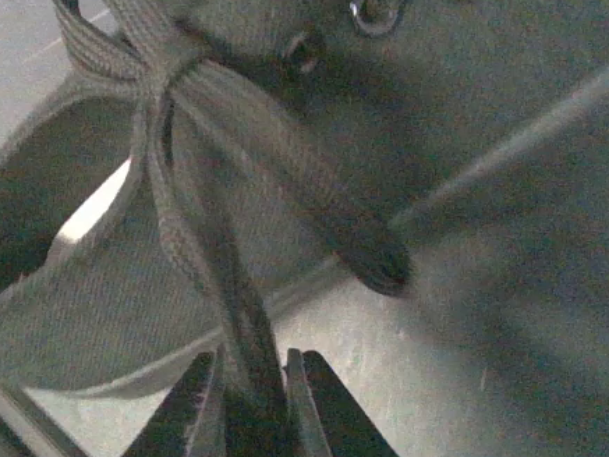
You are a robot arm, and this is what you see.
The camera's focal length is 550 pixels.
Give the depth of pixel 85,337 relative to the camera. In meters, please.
0.131 meters
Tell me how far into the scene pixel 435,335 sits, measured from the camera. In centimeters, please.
13.4 centimeters
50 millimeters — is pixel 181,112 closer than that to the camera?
No
